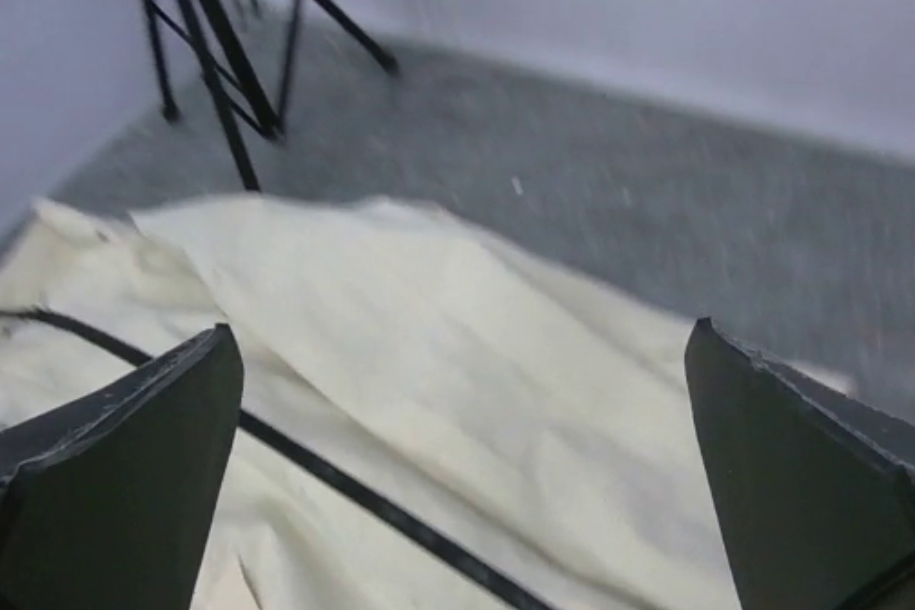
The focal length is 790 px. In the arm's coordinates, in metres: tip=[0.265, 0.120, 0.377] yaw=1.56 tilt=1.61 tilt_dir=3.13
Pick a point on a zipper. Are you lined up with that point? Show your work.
Zipper: pixel (396, 516)
Spot straight below the gripper: below the image
Offset right in the image ≈ -0.110 m
Offset up in the image ≈ 0.121 m
Image right, in the arm's axes = (cos(yaw), sin(yaw)) = (cos(1.56), sin(1.56)) = (0.011, 1.000)
Image up, in the arm's axes = (-sin(yaw), cos(yaw)) = (-1.000, 0.011)
Move = offset right * image right + offset up * image up = -0.110 * (0.011, 1.000) + 0.121 * (-1.000, 0.011) = (-0.122, -0.109) m
Goal = tip + move = (0.265, 0.120) + (-0.122, -0.109) = (0.143, 0.011) m
Distance to move = sqrt((-0.122)^2 + (-0.109)^2) = 0.164 m
Lined up (within 0.02 m)? 0.164 >= 0.02, so no
